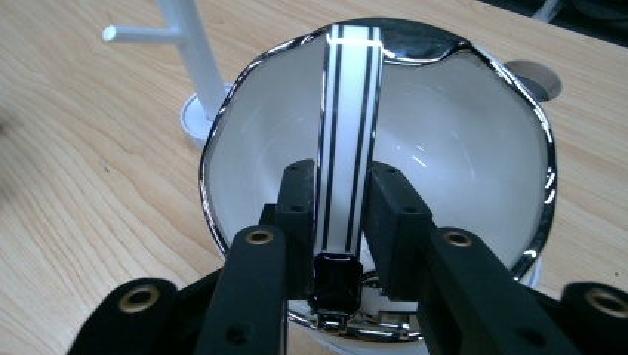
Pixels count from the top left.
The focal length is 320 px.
<question>Estimate the camera's range to the black clasp located at (335, 284). Roughly is fine.</question>
<answer>approx. 9 cm</answer>
<question>what's the real distance the short side peg located at (137, 33) to the spot at pixel (151, 173)
Roughly is fine.</question>
<answer>approx. 11 cm</answer>
<question>which one closer to camera, the short side peg located at (137, 33) or the spot at pixel (351, 138)?</question>
<answer>the spot at pixel (351, 138)</answer>
<question>The spot at pixel (126, 222) is it farther from camera than the spot at pixel (587, 99)? (Y/N)</question>
<answer>N</answer>
<question>Tell me the distance from the viewpoint to the spot at pixel (593, 113). Roughly is fine.</question>
<answer>approx. 24 cm</answer>
<question>Where along the depth axis is the spot at pixel (117, 116), counting from the camera? Roughly is fine.</question>
<answer>approx. 27 cm</answer>
